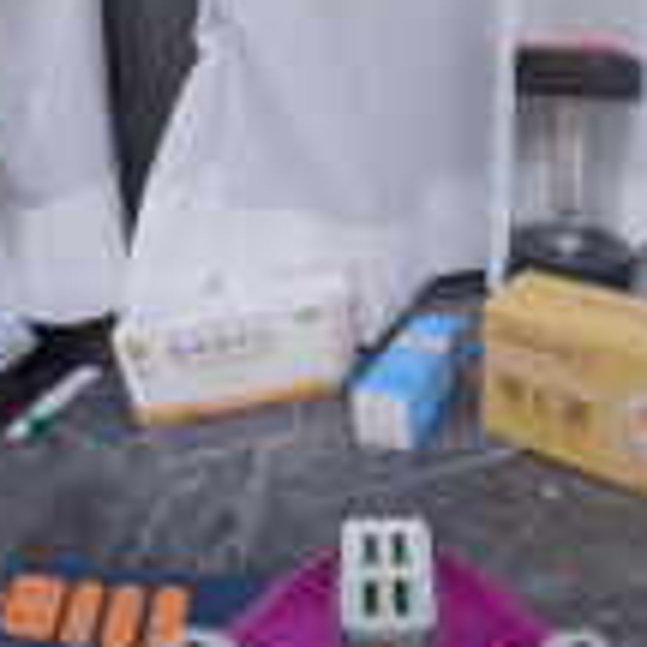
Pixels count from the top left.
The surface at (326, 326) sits 400 millimeters from the camera.
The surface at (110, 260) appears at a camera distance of 419 millimeters.
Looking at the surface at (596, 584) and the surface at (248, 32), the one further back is the surface at (248, 32).
